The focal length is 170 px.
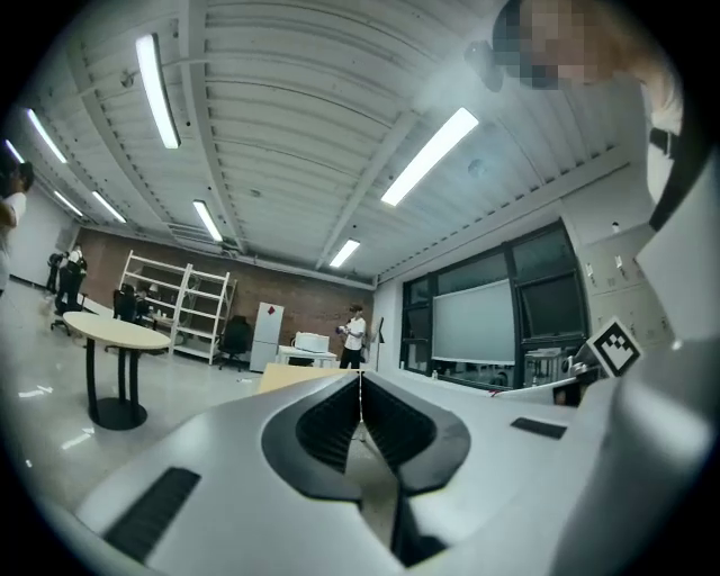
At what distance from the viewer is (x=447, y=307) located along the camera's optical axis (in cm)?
301.0

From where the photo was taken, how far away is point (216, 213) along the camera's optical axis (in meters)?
2.54

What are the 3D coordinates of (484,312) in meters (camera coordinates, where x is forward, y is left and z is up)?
(2.326, -1.999, -0.374)

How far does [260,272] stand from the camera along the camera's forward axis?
159.74 inches

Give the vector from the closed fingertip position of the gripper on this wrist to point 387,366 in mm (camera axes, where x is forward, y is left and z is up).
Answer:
(3728, -698, -1809)

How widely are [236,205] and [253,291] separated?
2206 millimetres

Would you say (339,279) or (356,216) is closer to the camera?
(356,216)

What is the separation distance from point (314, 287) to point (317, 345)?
7.702 ft

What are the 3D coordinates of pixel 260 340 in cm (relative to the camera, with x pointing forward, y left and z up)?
(321.0, 204.6, -108.7)

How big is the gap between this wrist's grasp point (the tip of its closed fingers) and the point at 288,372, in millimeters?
1253

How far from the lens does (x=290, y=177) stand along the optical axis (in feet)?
6.15

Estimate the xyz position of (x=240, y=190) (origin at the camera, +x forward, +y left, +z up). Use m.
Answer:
(2.061, 1.779, 1.483)

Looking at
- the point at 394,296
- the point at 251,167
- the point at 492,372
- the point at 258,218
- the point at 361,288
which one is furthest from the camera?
the point at 361,288

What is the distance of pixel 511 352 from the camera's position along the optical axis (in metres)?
1.80

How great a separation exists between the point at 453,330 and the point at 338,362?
9.723ft

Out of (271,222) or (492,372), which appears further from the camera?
(271,222)

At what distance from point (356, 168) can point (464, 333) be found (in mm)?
2953

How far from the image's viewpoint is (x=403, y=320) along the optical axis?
4.08 m

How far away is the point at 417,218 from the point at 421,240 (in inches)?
24.68

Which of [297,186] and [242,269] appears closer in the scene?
[297,186]

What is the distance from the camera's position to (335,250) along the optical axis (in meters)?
3.72

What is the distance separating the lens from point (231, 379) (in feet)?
7.74

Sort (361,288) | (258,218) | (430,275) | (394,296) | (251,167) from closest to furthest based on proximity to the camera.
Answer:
(251,167)
(258,218)
(430,275)
(394,296)
(361,288)

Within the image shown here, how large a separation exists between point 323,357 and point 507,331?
2692mm

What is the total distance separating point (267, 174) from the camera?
1823 mm

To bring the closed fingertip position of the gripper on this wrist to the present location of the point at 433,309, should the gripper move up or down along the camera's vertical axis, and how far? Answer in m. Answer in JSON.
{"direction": "down", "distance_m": 0.384}

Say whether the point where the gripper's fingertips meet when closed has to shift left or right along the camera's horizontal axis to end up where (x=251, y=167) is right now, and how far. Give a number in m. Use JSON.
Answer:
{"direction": "left", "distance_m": 1.361}
